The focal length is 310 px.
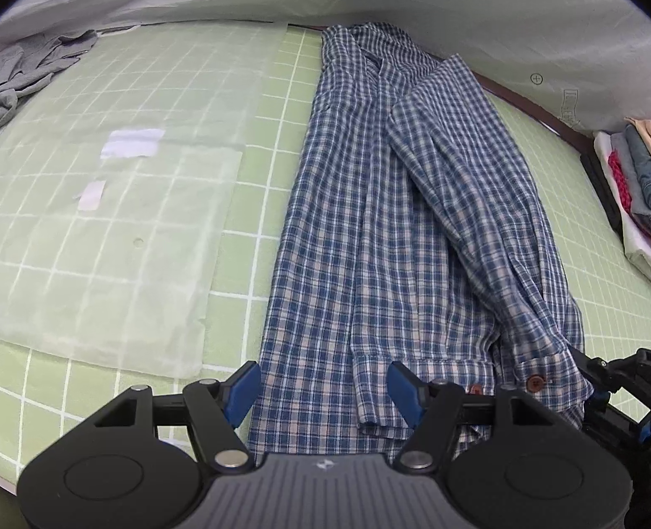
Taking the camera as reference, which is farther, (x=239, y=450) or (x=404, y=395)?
(x=404, y=395)

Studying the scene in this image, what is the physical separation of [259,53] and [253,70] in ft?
0.19

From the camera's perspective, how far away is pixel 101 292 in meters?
0.17

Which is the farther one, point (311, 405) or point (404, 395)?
point (311, 405)

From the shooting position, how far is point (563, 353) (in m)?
0.16

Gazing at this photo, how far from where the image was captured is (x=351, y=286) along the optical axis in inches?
8.28

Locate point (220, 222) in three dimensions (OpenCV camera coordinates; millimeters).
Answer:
(-74, -31, 212)

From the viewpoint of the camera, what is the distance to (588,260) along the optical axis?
344 mm

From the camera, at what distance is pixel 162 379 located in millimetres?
154

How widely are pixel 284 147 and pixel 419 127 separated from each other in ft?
0.41

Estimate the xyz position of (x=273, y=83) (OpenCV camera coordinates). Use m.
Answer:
(-0.060, -0.214, 0.320)

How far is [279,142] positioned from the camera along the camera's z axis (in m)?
0.27

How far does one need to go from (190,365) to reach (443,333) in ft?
0.53

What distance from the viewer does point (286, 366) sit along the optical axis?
172 millimetres

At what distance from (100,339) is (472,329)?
247 millimetres

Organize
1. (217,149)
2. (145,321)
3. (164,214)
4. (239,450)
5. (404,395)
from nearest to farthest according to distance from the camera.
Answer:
1. (239,450)
2. (404,395)
3. (145,321)
4. (164,214)
5. (217,149)

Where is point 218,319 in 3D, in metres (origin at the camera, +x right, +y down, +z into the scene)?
(-0.065, 0.033, 0.181)

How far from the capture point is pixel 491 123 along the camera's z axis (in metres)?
0.31

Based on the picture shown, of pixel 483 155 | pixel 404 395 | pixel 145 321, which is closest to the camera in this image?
pixel 404 395

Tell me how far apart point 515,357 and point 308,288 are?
15.2cm

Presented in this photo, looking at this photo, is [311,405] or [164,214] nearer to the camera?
[311,405]

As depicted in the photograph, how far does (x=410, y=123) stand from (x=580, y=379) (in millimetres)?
257

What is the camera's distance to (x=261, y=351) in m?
0.17
